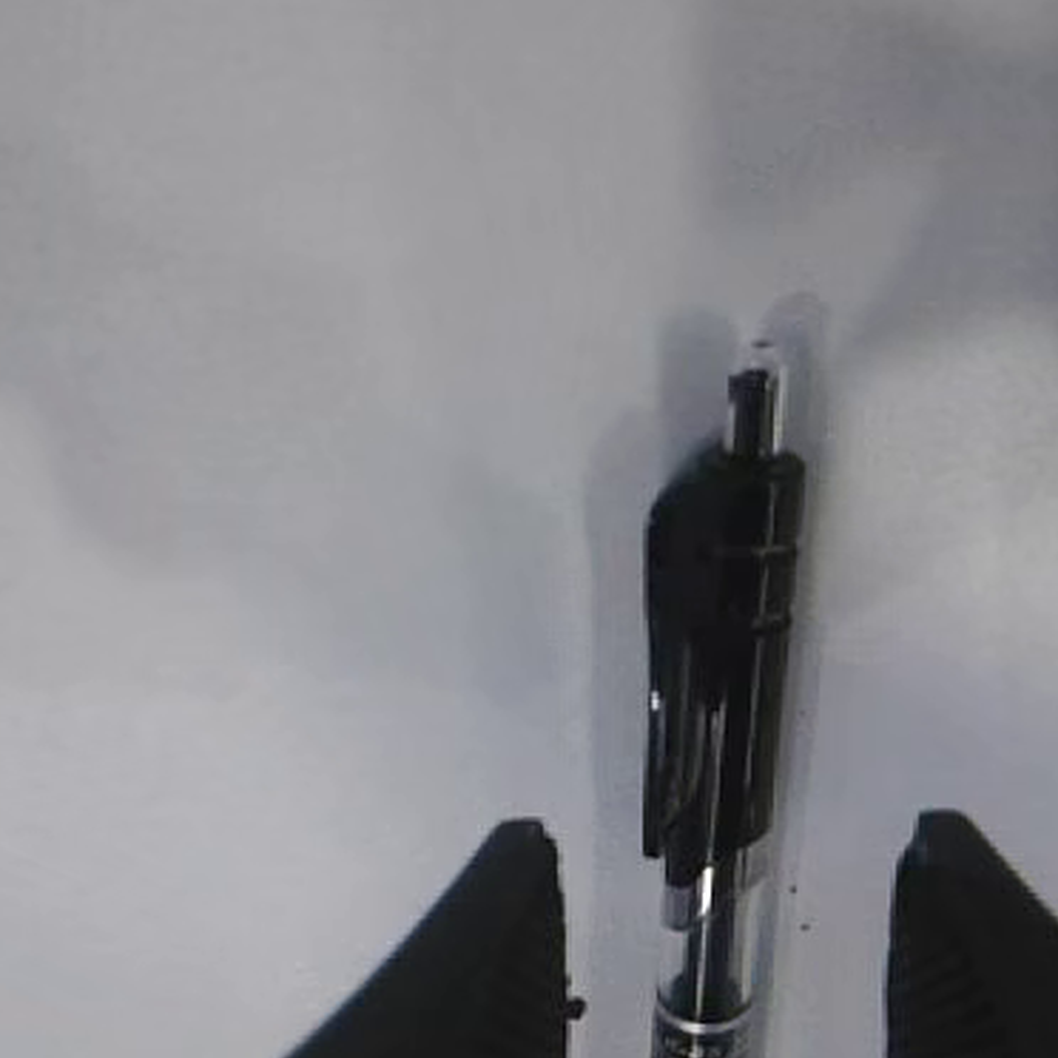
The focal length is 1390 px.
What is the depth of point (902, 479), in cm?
14.6
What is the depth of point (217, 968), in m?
0.169
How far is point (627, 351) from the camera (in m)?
0.141
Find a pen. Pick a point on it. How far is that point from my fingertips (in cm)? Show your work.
Where the fingertips would meet: pixel (719, 859), depth ≈ 12.1 cm
Pen: pixel (723, 519), depth ≈ 13.8 cm
Forward = object depth - fingertip depth = 13.8 - 12.1 = 1.7 cm
Right of the fingertips ≈ 0.0 cm
Down from the fingertips ≈ -3.0 cm
Total distance = √(forward² + right² + down²) = √(1.7² + 0.0² + (-3.0)²) = 3.4 cm
